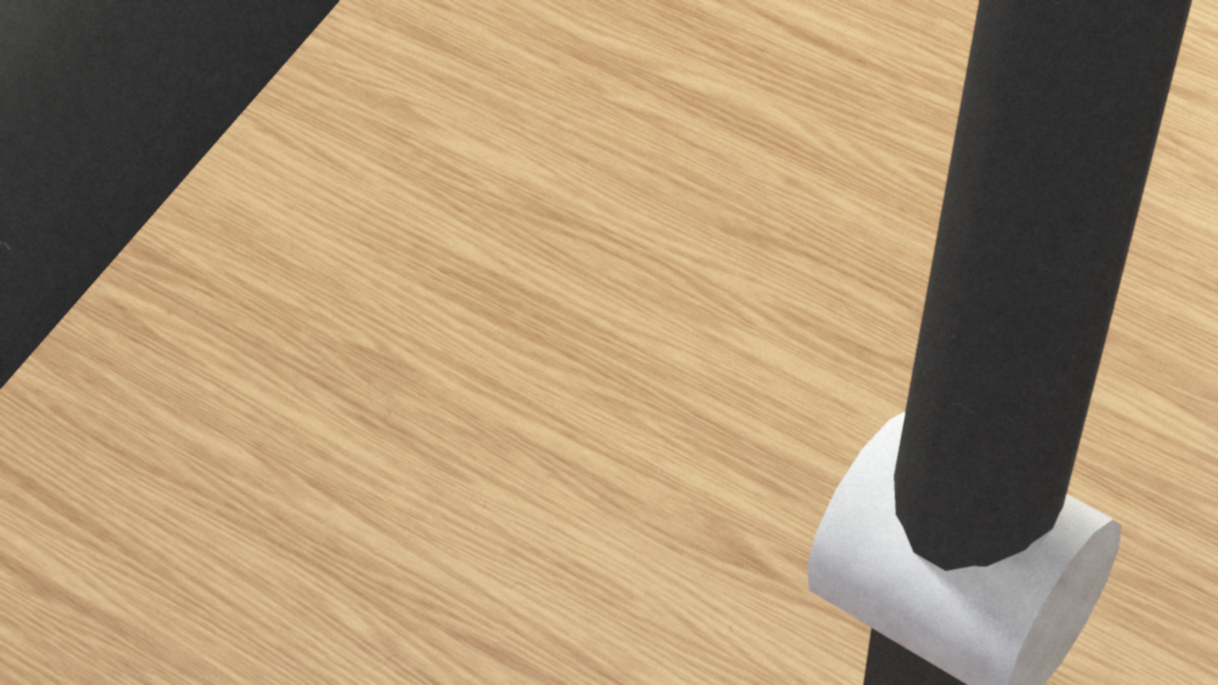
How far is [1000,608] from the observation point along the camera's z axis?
0.712m

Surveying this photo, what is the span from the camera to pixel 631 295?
1.043 meters

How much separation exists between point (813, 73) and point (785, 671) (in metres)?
0.339

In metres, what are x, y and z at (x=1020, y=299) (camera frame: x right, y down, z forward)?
(0.107, -0.011, 0.642)

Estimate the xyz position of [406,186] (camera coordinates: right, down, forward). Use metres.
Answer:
(-0.089, -0.069, 1.087)

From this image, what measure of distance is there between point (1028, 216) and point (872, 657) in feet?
0.678

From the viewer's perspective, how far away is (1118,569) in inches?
37.19

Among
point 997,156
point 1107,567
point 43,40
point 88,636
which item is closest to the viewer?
point 43,40

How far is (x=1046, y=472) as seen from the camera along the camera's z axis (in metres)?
0.691

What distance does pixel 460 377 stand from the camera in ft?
3.313

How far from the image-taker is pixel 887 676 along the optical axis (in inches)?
30.37

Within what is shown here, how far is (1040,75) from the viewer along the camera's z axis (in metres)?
0.593

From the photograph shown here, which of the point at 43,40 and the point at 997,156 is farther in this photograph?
the point at 997,156

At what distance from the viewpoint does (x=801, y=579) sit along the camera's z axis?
94.0cm

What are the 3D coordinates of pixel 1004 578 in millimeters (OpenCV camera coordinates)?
(114, 68, 712)

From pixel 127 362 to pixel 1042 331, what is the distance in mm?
481

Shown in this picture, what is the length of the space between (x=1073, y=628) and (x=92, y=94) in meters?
0.528

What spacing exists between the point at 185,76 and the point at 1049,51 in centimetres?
33.9

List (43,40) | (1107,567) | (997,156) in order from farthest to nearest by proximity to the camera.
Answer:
(1107,567) > (997,156) > (43,40)

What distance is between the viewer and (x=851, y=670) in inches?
35.88

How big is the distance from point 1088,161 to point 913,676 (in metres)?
0.213

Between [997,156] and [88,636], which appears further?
[88,636]

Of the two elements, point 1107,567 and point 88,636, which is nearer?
point 1107,567
